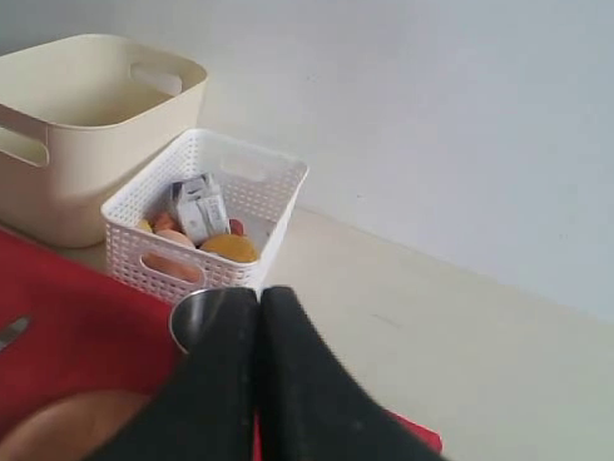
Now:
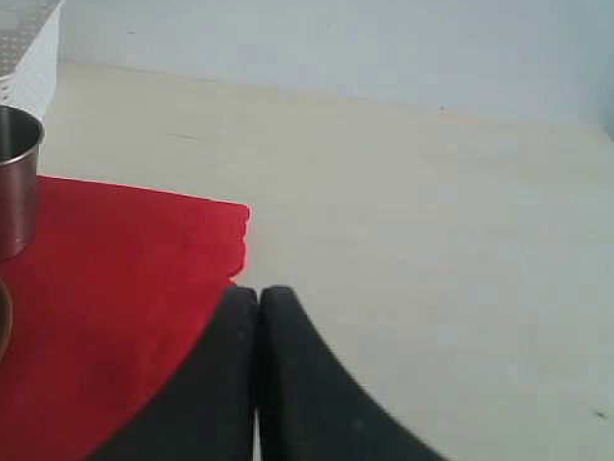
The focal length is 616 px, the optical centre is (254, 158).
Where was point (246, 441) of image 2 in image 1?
on the gripper
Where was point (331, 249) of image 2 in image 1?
out of view
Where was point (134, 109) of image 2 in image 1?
[348, 277]
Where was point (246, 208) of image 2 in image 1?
[438, 438]
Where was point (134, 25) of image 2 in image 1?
[364, 191]
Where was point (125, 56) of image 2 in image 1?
[349, 215]
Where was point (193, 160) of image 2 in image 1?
[394, 354]
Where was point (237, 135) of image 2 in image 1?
[442, 332]
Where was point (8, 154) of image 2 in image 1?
hidden
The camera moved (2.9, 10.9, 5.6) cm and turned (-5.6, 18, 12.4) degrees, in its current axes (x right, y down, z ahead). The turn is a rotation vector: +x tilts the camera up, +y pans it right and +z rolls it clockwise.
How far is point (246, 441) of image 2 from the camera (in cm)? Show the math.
Match in image 1: it moves with the camera, so can't triangulate
Estimated depth ≈ 7.1 cm
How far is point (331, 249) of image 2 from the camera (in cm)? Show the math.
Match in image 1: out of view, so can't triangulate
Estimated depth ≈ 46.1 cm
